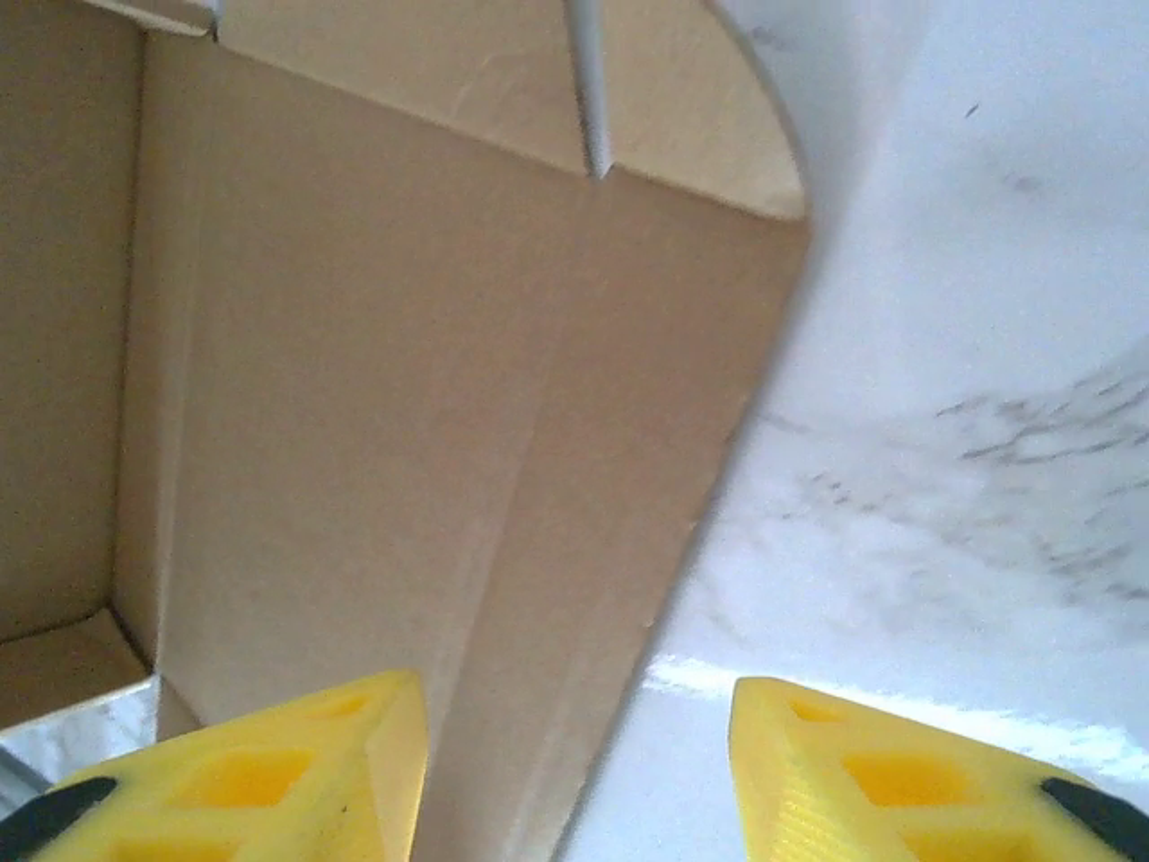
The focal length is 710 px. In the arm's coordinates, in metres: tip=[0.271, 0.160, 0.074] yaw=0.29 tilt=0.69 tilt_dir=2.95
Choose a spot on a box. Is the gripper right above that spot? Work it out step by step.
Box: pixel (372, 390)
Where the gripper would land: (763, 581)
Offset right in the picture ~ -0.118 m
Offset up in the picture ~ 0.034 m
Picture right, in the arm's axes = (cos(yaw), sin(yaw)) = (cos(0.29), sin(0.29)) = (0.958, 0.286)
Picture up, in the arm's axes = (-sin(yaw), cos(yaw)) = (-0.286, 0.958)
Move = offset right * picture right + offset up * picture up = -0.118 * (0.958, 0.286) + 0.034 * (-0.286, 0.958) = (-0.123, -0.001) m
Goal = tip + move = (0.271, 0.160) + (-0.123, -0.001) = (0.148, 0.159) m
Distance to move = sqrt((-0.123)**2 + (-0.001)**2) = 0.123 m
Lined up (within 0.02 m)? 0.123 >= 0.02, so no
